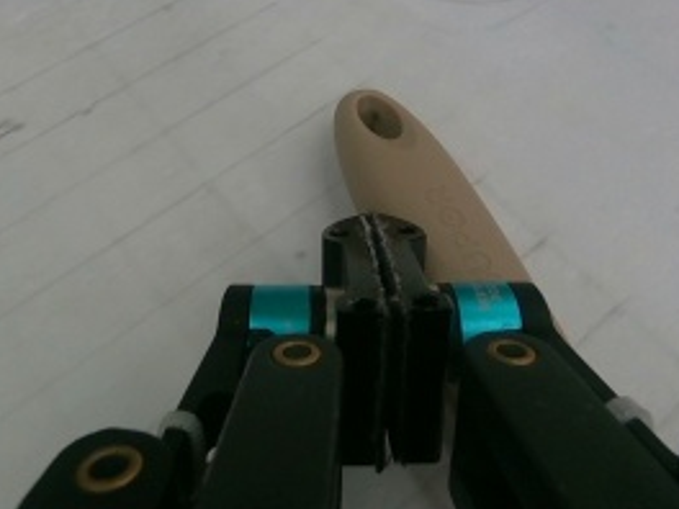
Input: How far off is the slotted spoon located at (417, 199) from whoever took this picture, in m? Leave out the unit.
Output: 0.10
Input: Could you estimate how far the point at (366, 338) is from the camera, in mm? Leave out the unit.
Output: 74
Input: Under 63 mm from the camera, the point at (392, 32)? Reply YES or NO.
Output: NO
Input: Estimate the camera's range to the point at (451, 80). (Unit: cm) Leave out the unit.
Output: 14
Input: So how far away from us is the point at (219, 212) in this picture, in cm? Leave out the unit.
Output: 12
